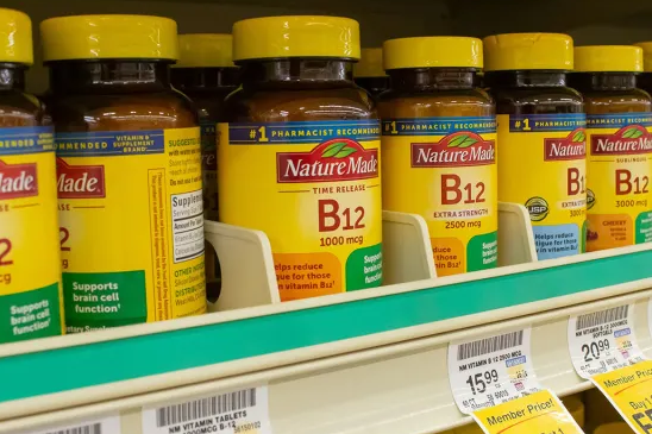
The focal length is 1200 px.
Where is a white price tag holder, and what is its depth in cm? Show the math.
Pixel: (491, 370)
Opposite edges: (451, 388), (530, 354)
Apparent span = sqrt((530 - 451)^2 + (388 - 354)^2) = 86 px
Real span ≈ 3.5 cm
Distance from the camera = focal length * real span / apparent span = 1200 * 3.5 / 86 = 48.8 cm
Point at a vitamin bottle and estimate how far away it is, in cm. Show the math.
Pixel: (125, 173)
Opposite edges: (108, 16), (139, 320)
Apparent span = sqrt((139 - 108)^2 + (320 - 16)^2) = 306 px
Real span ≈ 11.5 cm
Distance from the camera = focal length * real span / apparent span = 1200 * 11.5 / 306 = 45.1 cm
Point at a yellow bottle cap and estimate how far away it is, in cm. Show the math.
Pixel: (110, 37)
Opposite edges: (42, 37), (176, 39)
Apparent span = sqrt((176 - 42)^2 + (39 - 37)^2) = 134 px
Real span ≈ 5.1 cm
Distance from the camera = focal length * real span / apparent span = 1200 * 5.1 / 134 = 45.7 cm
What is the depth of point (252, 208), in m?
0.478
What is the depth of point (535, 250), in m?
0.555
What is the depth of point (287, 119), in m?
0.471
